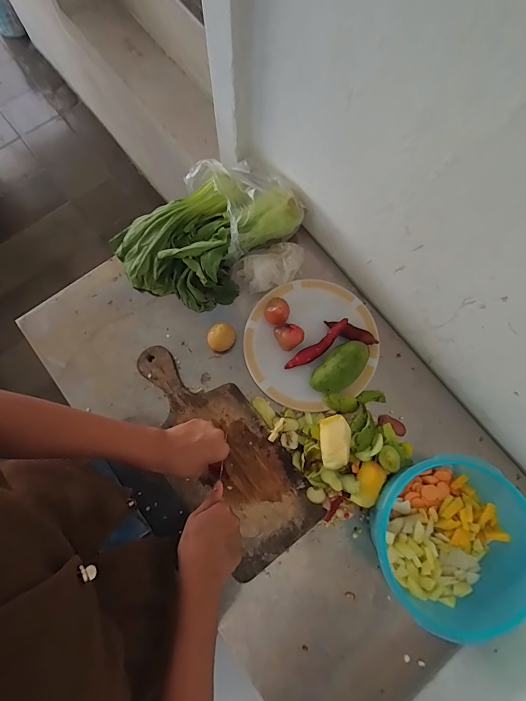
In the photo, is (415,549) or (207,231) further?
(207,231)

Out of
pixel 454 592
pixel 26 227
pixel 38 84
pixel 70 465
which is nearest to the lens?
pixel 70 465

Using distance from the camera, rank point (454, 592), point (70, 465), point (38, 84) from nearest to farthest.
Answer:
point (70, 465) < point (454, 592) < point (38, 84)

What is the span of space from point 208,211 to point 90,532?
49.7 centimetres

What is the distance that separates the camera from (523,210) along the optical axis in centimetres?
32.0

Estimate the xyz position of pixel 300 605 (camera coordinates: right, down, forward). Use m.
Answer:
(0.054, 0.367, 0.509)

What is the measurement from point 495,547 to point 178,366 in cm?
53.9

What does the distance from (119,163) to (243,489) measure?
5.149 feet

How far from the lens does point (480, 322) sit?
441 mm

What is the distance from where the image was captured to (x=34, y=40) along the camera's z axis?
1.828 m

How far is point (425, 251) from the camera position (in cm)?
44.3

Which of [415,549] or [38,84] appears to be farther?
[38,84]

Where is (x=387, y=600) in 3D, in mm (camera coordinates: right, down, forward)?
(182, 366, 518)

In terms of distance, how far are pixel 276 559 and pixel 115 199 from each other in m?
1.545

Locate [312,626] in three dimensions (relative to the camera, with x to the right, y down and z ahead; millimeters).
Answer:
(71, 394, 507)

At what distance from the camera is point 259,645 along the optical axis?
19.31 inches

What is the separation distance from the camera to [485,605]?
0.441 m

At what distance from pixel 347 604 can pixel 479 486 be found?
25.8 centimetres

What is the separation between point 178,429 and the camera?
1.496 feet

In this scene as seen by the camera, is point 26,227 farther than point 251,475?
Yes

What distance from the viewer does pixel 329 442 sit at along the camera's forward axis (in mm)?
528

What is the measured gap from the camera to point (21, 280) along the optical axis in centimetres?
150.5

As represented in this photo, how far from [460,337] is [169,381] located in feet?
1.441
